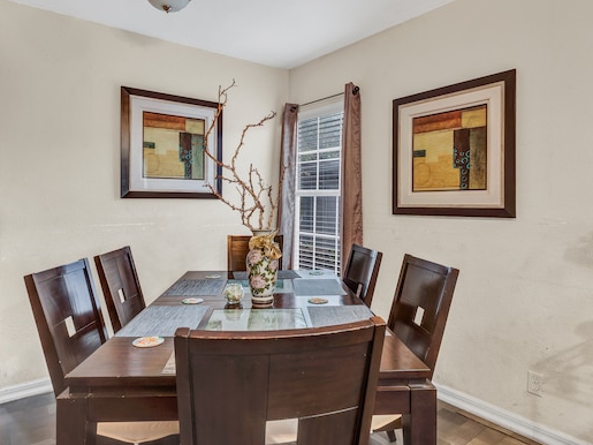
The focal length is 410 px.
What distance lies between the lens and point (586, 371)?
6.64 ft

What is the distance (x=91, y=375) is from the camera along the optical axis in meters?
1.12

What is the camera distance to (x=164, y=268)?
3248 millimetres

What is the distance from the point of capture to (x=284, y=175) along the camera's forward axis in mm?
3647

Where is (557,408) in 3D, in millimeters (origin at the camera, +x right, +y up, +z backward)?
(1339, -953, -2120)

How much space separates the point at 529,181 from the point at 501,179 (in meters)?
0.14

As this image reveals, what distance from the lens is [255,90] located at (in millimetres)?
3682

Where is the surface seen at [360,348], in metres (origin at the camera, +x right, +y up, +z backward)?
(0.14, -0.27, -0.88)

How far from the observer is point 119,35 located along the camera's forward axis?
116 inches

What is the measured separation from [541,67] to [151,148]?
2.62m

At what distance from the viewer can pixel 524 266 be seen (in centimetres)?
225

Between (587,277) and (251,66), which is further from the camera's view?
(251,66)

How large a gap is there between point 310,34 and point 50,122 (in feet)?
6.37

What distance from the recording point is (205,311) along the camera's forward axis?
69.1 inches

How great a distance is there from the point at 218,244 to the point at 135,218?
2.42ft

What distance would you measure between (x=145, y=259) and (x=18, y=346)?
975mm

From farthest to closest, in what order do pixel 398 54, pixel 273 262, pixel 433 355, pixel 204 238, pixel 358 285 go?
pixel 204 238, pixel 398 54, pixel 358 285, pixel 273 262, pixel 433 355

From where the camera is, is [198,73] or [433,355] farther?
[198,73]

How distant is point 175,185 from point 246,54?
1.28 metres

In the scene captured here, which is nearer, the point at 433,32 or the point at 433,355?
the point at 433,355

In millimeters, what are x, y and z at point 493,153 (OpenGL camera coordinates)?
(1122, 391, -2346)

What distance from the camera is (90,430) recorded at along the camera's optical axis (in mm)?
1131

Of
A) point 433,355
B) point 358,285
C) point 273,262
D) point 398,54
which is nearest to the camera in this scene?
point 433,355
